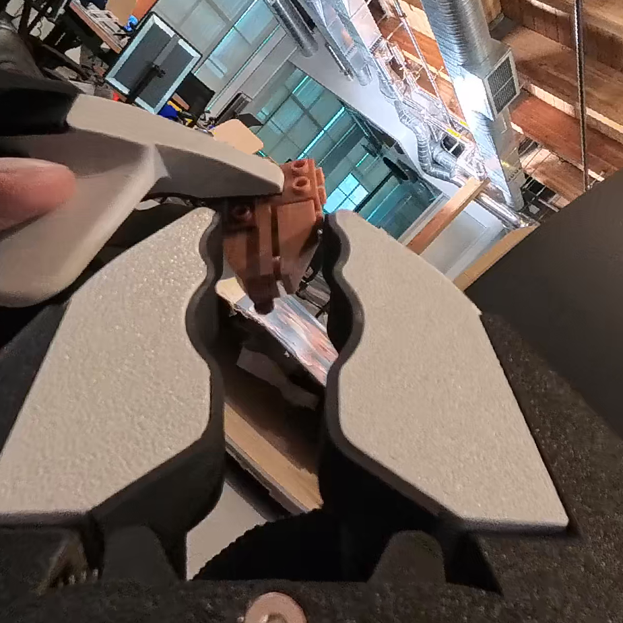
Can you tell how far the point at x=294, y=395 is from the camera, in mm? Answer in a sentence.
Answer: The point at x=294, y=395 has a depth from the camera of 644 mm.
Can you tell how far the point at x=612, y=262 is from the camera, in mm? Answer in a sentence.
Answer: The point at x=612, y=262 has a depth from the camera of 665 mm.
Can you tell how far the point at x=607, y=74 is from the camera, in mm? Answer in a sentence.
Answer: The point at x=607, y=74 has a depth from the camera of 4548 mm.
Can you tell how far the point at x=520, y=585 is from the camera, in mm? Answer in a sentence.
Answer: The point at x=520, y=585 has a depth from the camera of 63 mm.
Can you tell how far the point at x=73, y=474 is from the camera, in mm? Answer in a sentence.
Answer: The point at x=73, y=474 has a depth from the camera of 68 mm.
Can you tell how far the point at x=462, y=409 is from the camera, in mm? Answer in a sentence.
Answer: The point at x=462, y=409 has a depth from the camera of 81 mm.
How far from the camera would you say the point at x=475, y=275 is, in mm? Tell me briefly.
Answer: The camera depth at the point at x=475, y=275 is 685 mm.
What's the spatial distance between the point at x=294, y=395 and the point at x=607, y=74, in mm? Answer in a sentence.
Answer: The Euclidean distance from the point at x=294, y=395 to the point at x=607, y=74 measures 5102 mm.
